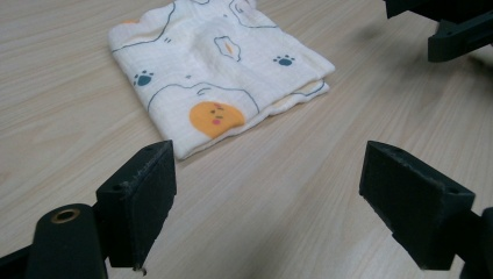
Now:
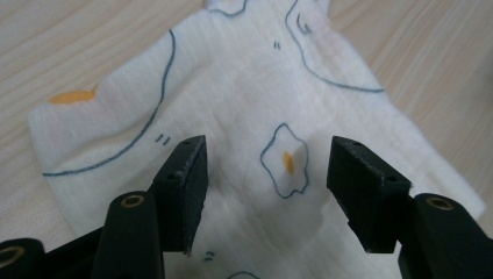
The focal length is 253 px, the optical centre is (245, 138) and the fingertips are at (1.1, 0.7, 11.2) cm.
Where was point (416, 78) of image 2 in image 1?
[309, 36]
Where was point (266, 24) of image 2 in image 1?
[219, 7]
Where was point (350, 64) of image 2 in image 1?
[261, 18]
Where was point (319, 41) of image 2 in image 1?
[247, 14]
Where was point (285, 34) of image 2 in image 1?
[229, 11]
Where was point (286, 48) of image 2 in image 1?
[230, 17]
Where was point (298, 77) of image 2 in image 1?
[236, 26]
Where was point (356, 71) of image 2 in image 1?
[264, 20]
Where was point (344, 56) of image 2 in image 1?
[258, 16]
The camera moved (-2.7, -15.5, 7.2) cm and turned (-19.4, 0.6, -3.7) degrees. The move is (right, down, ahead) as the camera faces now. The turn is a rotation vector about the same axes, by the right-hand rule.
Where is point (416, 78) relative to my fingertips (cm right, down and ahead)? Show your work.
In image 1: (309, 36)
Lens distortion: small
Without the rotation = (309, 36) rotated by (19.4, -0.6, 3.7) degrees = (332, -78)
Parallax in y = -78 - 78 = -156 px
Pixels from centre = -78 - 138 = -216 px
Depth = (focal length * move down - pixels from centre * move ahead) / parallax = (253 * (-15.5) - (-216) * 7.2) / (-156) = (-3921.5 - (-1555.2)) / (-156) = -2366.3 / (-156) = 15.2 cm
Right of the camera ~ 10.5 cm
Down from the camera ~ -3.7 cm
Offset = (right, down, depth) - fingertips = (10.5, -3.7, 15.2) - (1.1, 0.7, 11.2) = (9.4, -4.4, 4.0) cm
Would the fingertips close on that exact spot? no
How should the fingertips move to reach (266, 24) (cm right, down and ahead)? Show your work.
In image 1: (219, 7)
Lens distortion: small
Without the rotation = (219, 7) rotated by (19.4, -0.6, 3.7) degrees = (223, -134)
Parallax in y = -134 - 24 = -158 px
Pixels from centre = -134 - 138 = -272 px
Depth = (focal length * move down - pixels from centre * move ahead) / parallax = (253 * (-15.5) - (-272) * 7.2) / (-158) = (-3921.5 - (-1958.4)) / (-158) = -1963.1 / (-158) = 12.4 cm
Right of the camera = (x - centre x) * depth / focal length = (266 - 245) * 12.4 / 253 = 1.0 cm
Down from the camera = (y - centre y) * depth / focal length = (24 - 138) * 12.4 / 253 = -5.6 cm
Offset = (right, down, depth) - fingertips = (1.0, -5.6, 12.4) - (1.1, 0.7, 11.2) = (-0.1, -6.3, 1.2) cm
Would the fingertips close on that exact spot? no
